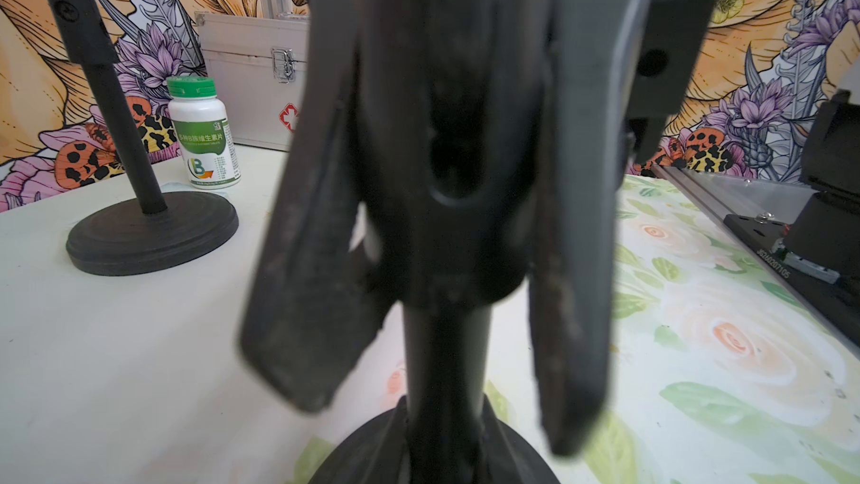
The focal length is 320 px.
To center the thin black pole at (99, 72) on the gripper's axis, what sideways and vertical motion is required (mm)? 242 millimetres left; 81 millimetres up.
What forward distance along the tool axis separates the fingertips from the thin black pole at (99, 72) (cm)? 18.4 centimetres.
